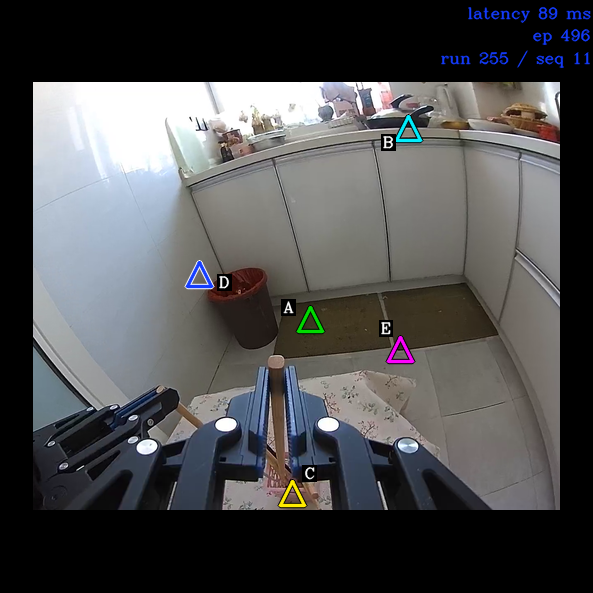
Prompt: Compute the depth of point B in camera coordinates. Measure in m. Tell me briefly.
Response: Somewhere near 0.766 m.

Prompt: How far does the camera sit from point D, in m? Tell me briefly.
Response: 1.049 m.

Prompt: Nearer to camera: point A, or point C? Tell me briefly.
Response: Point C.

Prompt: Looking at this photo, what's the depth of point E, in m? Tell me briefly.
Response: Its depth is about 0.938 m.

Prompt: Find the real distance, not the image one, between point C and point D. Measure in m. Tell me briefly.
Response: Best guess: 0.936 m.

